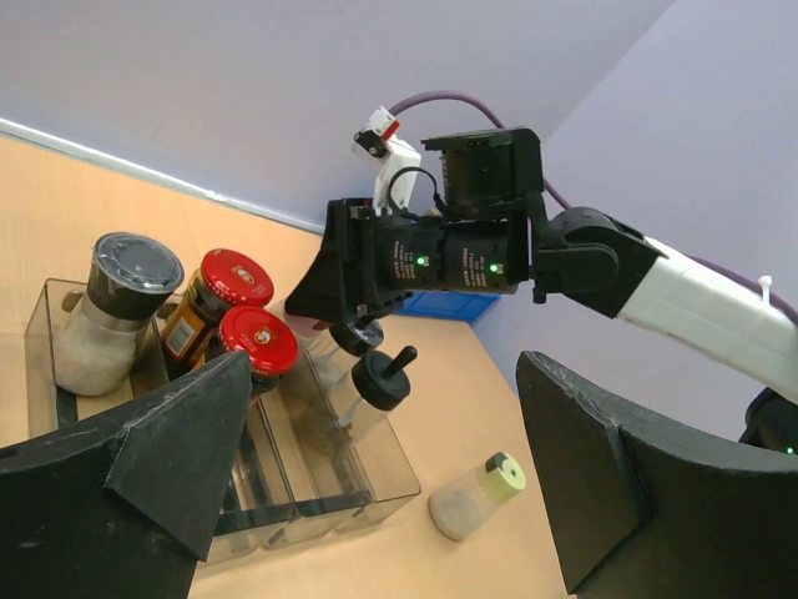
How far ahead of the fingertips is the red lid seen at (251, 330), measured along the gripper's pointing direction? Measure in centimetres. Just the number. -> 14.0
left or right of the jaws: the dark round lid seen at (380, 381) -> left
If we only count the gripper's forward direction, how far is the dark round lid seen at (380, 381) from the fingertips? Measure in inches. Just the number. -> 6.6
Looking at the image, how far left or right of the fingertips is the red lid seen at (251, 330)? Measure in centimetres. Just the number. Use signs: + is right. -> -11.0
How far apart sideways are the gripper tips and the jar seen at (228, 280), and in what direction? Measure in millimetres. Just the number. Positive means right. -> -136
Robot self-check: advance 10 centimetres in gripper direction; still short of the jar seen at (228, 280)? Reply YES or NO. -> YES
